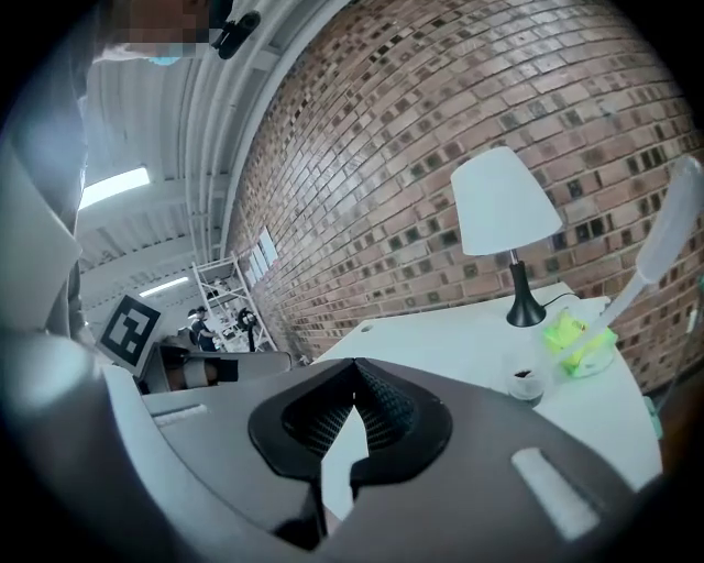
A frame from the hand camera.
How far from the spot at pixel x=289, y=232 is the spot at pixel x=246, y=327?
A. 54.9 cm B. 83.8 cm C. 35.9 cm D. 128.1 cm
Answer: B
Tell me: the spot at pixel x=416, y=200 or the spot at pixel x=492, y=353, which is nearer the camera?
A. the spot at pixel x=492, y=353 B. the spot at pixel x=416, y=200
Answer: A
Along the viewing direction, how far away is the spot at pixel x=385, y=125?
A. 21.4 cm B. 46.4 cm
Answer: B
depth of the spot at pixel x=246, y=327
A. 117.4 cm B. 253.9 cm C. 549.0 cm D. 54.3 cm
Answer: A
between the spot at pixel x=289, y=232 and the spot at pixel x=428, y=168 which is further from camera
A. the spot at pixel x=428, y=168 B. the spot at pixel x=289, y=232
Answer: B
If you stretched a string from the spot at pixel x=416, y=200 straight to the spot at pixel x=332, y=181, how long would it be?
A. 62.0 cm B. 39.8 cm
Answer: B
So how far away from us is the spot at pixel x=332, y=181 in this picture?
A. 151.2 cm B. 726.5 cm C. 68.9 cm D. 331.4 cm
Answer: C
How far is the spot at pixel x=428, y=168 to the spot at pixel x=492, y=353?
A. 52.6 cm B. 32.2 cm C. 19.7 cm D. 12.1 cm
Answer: A
